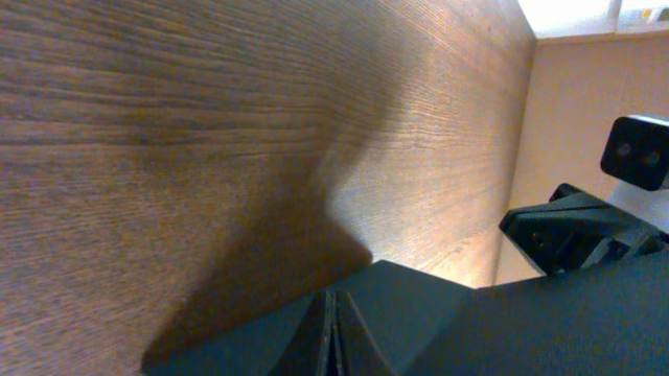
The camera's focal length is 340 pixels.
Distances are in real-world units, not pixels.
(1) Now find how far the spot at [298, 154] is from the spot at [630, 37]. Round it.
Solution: It comes to 0.88 m.
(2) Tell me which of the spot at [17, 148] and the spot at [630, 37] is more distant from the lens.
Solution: Looks like the spot at [630, 37].
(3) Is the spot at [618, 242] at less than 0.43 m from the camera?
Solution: Yes.
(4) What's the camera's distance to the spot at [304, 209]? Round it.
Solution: 0.21 m from the camera.
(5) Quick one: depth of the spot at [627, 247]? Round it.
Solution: Looks like 0.21 m.
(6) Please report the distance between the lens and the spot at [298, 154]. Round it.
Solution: 0.20 m from the camera.
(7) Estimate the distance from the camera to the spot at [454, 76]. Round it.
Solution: Estimated at 0.39 m.
